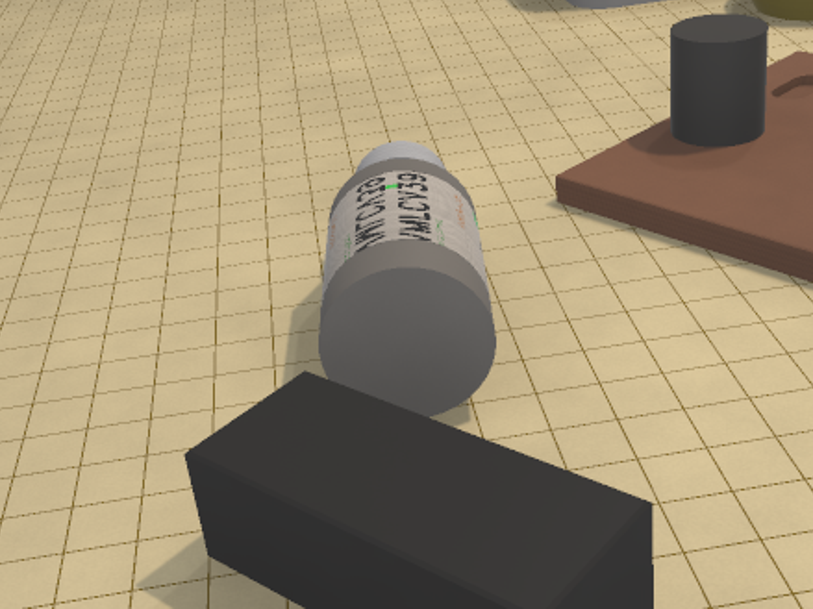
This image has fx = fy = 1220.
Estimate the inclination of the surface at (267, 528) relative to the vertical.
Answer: 0 degrees.
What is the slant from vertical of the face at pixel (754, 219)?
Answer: 90 degrees.
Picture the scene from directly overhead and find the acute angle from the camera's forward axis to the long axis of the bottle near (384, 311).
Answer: 2 degrees.
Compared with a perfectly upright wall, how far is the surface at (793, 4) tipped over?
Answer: 26 degrees.
